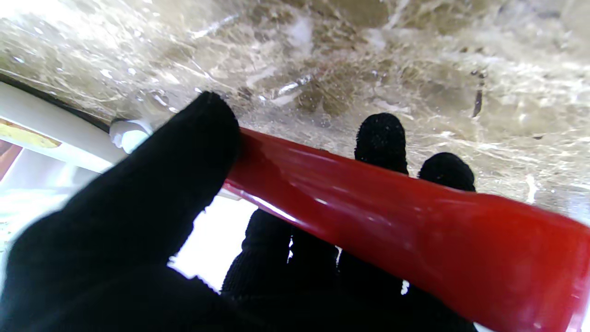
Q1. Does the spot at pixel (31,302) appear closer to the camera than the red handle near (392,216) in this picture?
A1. yes

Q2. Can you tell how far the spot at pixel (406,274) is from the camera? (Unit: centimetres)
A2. roughly 7.4 cm

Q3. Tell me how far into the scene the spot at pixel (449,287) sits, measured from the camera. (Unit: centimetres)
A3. roughly 6.7 cm

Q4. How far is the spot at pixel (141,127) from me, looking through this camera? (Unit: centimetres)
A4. roughly 24.4 cm

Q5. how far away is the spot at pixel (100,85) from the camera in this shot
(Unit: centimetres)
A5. roughly 18.4 cm

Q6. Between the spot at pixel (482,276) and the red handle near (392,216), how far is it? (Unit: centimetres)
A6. roughly 2.6 cm

